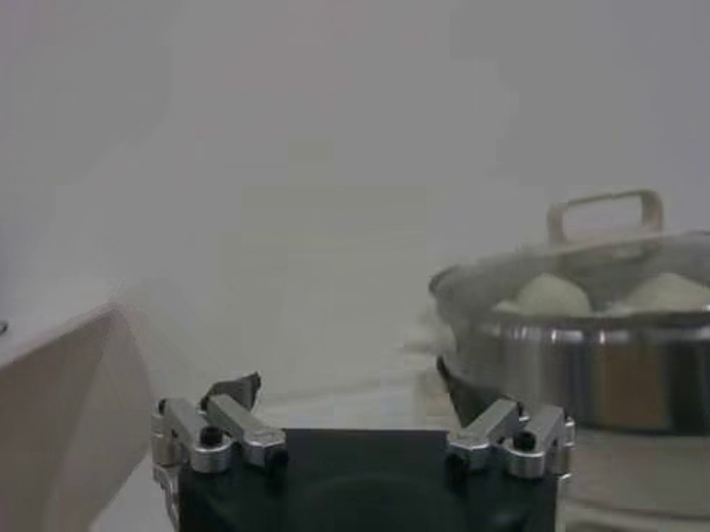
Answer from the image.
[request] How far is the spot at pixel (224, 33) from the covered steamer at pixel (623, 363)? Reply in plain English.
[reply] About 64.9 cm.
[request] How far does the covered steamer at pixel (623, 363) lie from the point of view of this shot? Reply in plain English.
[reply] About 28.6 cm from the camera.
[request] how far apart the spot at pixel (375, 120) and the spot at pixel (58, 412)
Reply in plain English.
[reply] Around 69.8 cm.
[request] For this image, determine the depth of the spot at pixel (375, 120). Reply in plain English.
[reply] It's roughly 69.5 cm from the lens.
